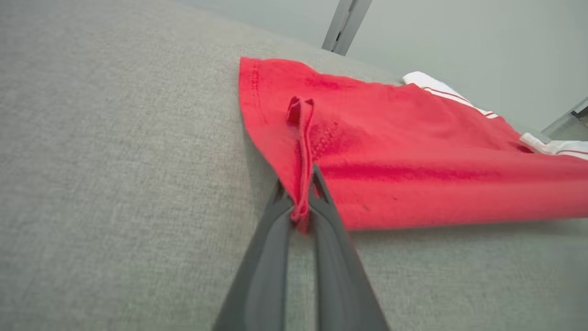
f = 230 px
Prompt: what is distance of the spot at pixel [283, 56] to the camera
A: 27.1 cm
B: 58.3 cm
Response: A

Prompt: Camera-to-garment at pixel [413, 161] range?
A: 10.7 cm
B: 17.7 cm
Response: B

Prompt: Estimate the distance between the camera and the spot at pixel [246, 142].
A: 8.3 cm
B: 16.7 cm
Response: B

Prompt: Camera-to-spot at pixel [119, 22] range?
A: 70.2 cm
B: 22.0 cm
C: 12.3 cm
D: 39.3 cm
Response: B

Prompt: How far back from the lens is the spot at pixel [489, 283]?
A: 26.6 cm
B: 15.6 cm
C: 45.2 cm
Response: B

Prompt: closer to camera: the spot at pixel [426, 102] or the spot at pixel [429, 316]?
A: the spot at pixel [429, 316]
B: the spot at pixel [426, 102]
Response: A

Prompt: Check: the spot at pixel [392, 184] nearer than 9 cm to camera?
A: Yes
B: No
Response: B

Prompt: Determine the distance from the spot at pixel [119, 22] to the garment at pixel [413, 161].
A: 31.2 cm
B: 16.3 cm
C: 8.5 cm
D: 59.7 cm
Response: A

